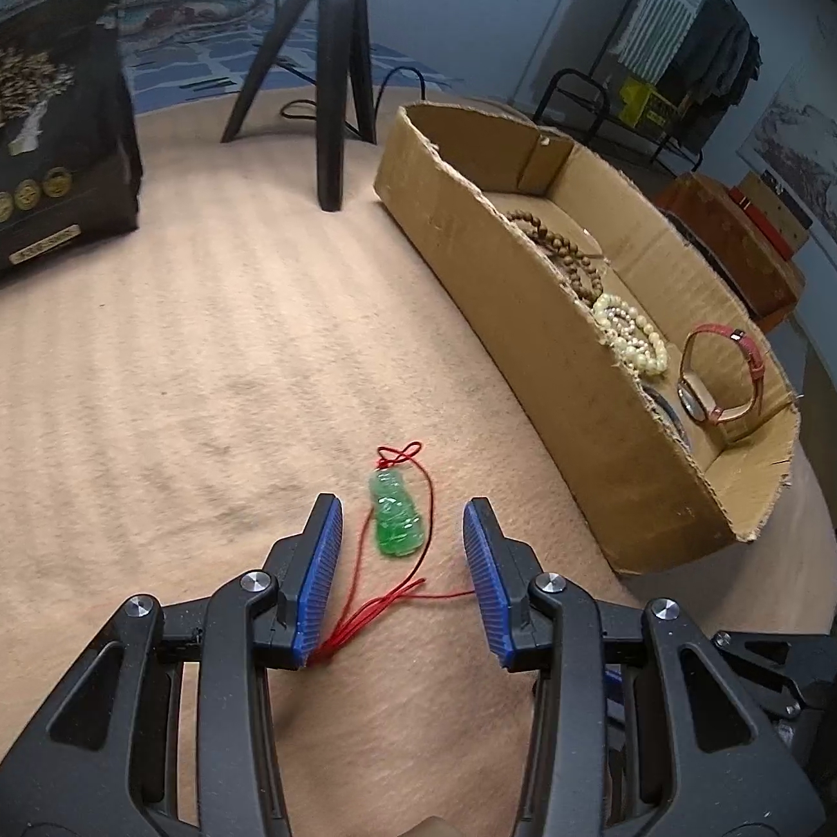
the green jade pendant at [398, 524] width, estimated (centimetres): 1.4
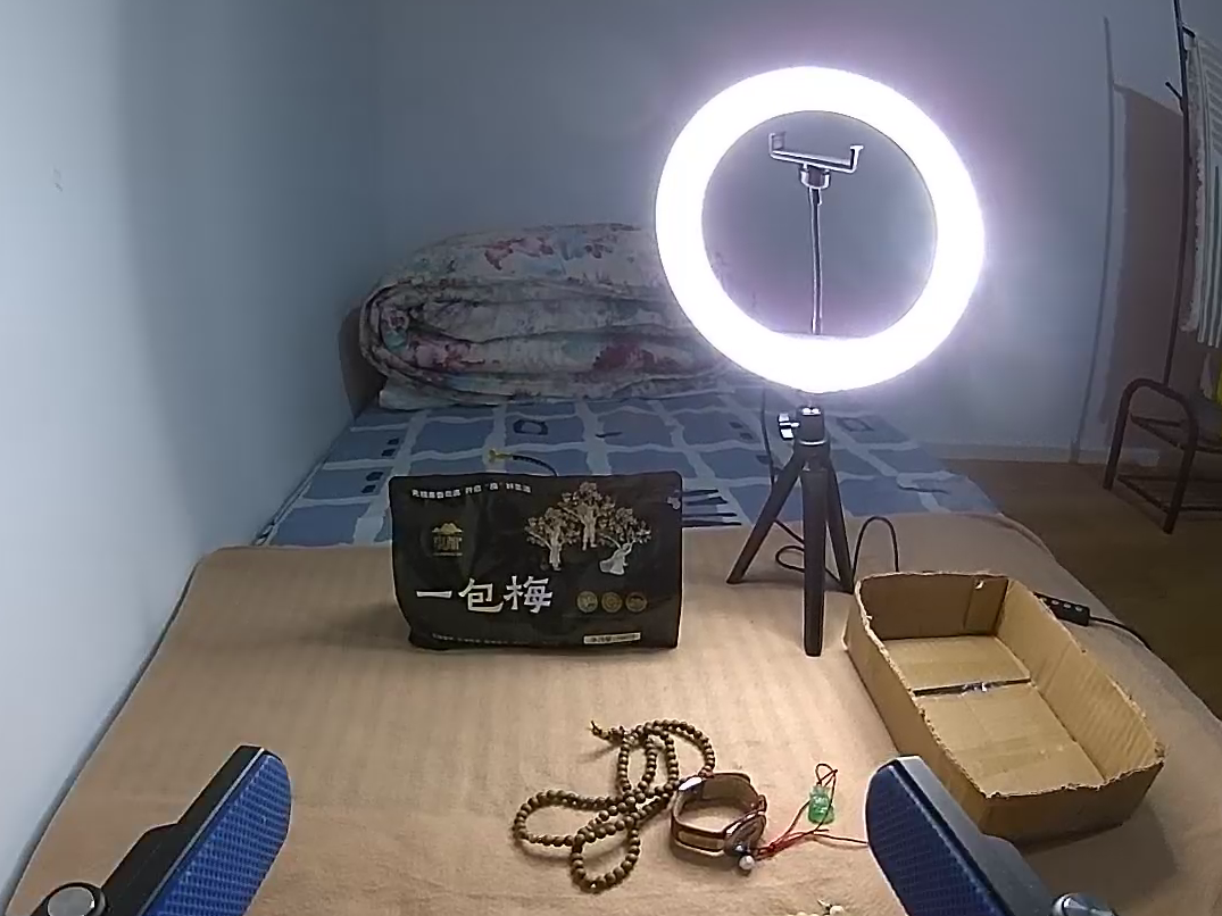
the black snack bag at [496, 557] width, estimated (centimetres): 14.0
